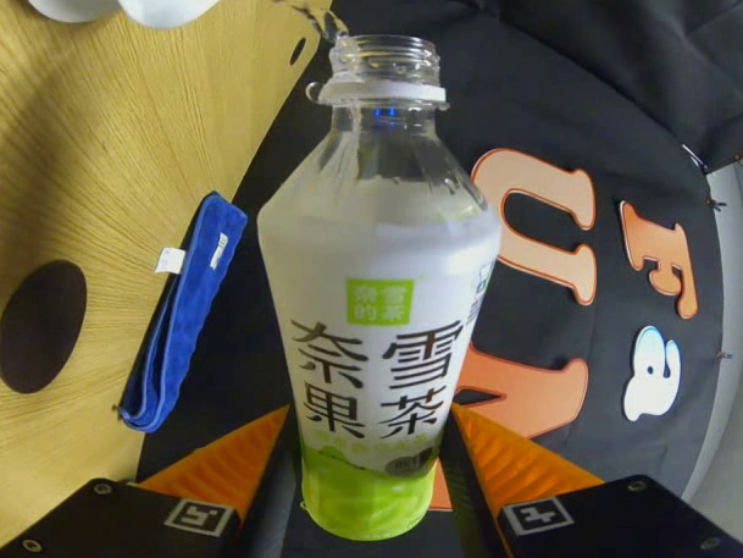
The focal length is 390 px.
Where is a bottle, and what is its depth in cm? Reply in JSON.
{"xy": [381, 227], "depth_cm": 6.8}
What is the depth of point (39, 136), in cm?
13.8
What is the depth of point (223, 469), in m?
0.085
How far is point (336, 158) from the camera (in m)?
0.079
